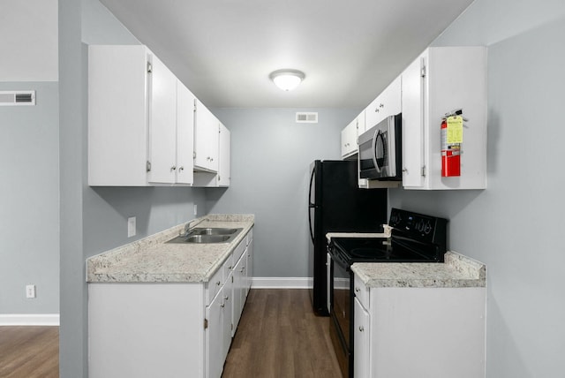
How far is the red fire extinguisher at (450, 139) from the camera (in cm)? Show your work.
Opposite edges: (454, 111), (454, 176)
Real size ≈ 35.8 cm
Size in pixels = 176 - 111 = 65 px
Focal length ≈ 270 px
Distance = focal length · real size / size in pixels = 270 · 35.8 / 65 = 148.7 cm
